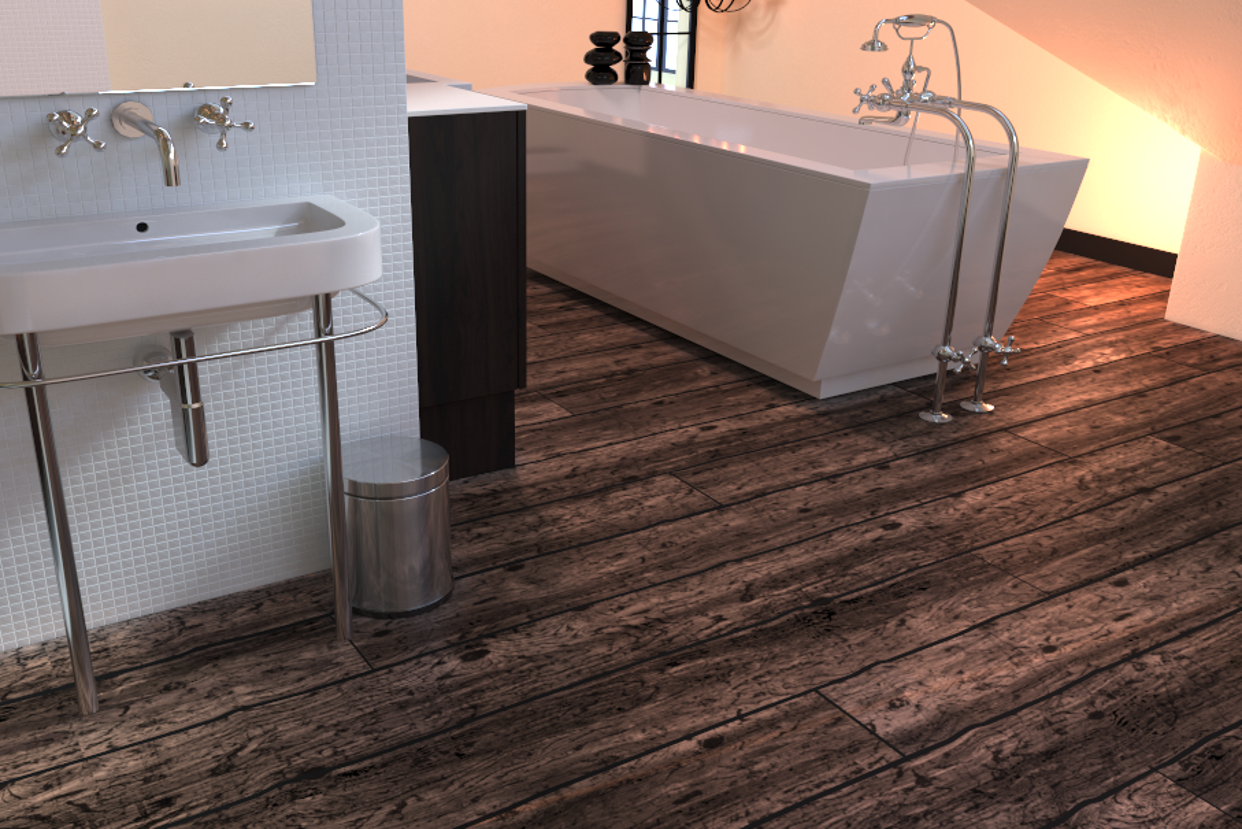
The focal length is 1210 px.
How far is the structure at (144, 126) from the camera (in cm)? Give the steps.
Endpoints: (54, 132), (254, 123)
Actual span ≈ 30.1 cm
Span in the image = √((254 - 54)² + (132 - 123)²) = 200 px
Distance = focal length × actual span / span in the image = 1210 × 30.1 / 200 = 182.1 cm
